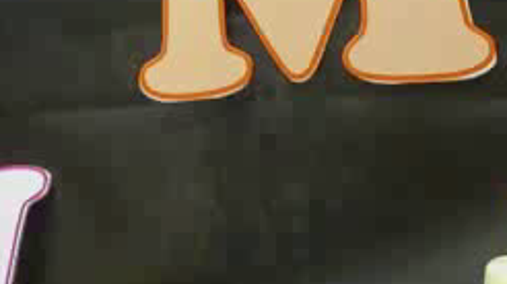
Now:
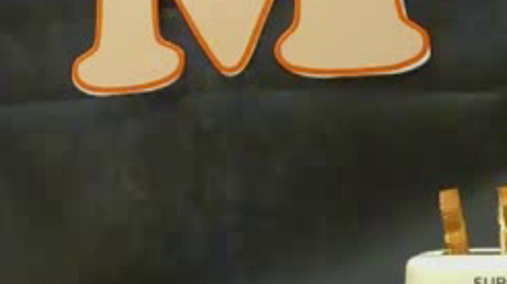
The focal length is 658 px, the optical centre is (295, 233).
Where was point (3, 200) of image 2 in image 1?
[67, 206]
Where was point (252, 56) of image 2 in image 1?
[320, 63]
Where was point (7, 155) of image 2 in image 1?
[71, 161]
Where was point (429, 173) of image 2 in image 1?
[498, 179]
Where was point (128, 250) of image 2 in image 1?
[196, 255]
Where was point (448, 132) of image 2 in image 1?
out of view
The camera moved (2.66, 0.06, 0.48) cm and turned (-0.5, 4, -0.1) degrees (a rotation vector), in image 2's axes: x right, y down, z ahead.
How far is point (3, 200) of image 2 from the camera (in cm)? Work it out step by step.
In image 1: (67, 206)
Lens distortion: too large to triangulate
Depth ≈ 79.3 cm
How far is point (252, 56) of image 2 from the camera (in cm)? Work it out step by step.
In image 1: (320, 63)
Lens distortion: too large to triangulate
Depth ≈ 71.3 cm
